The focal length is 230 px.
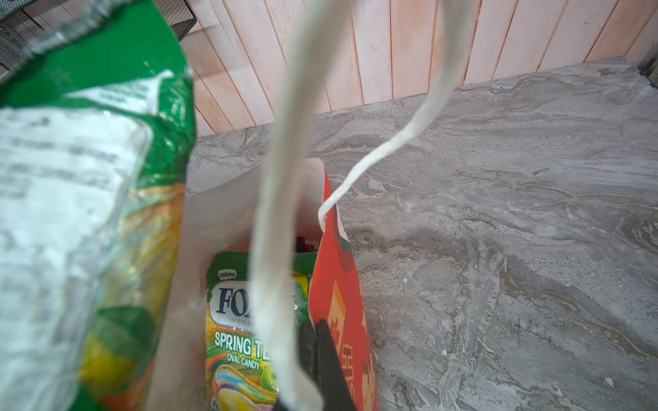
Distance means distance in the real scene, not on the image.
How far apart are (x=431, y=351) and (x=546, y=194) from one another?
26.3 centimetres

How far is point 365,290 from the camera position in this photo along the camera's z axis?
1.095ft

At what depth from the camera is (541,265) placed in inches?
11.25

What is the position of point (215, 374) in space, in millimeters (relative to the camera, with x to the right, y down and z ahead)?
(-79, 133, 189)

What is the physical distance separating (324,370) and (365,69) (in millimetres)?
519

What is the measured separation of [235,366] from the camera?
18.3cm

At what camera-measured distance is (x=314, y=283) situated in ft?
0.295

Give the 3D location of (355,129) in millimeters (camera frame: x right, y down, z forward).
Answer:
(92, -148, 504)

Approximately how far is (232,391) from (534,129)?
533 millimetres

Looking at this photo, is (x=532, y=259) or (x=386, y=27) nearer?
(x=532, y=259)

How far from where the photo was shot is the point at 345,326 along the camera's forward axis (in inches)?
4.79

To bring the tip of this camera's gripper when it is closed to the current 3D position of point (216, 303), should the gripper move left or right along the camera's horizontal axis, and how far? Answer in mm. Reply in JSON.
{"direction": "left", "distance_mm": 85}

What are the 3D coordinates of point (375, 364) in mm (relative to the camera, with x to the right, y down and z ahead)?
(78, 191, 287)

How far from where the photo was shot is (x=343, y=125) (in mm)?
523

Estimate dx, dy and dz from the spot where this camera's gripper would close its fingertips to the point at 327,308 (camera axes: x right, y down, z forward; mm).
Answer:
(7, -7, 5)

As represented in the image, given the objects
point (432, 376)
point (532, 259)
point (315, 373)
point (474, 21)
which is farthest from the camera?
point (474, 21)

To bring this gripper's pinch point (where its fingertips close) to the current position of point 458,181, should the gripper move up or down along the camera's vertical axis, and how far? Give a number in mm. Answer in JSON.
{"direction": "up", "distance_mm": 82}

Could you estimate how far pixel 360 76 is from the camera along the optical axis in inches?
19.23

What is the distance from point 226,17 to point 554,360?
2.199 feet

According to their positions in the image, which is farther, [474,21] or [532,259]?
[474,21]

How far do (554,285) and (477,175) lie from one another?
6.47 inches

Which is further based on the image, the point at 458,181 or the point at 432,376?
the point at 458,181

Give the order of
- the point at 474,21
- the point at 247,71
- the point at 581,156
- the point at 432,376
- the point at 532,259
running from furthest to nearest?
the point at 247,71 → the point at 474,21 → the point at 581,156 → the point at 532,259 → the point at 432,376

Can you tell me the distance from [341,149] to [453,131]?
209 millimetres

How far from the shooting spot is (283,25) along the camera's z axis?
43.4cm

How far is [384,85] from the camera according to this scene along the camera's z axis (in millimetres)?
493

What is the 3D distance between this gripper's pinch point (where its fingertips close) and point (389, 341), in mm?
253
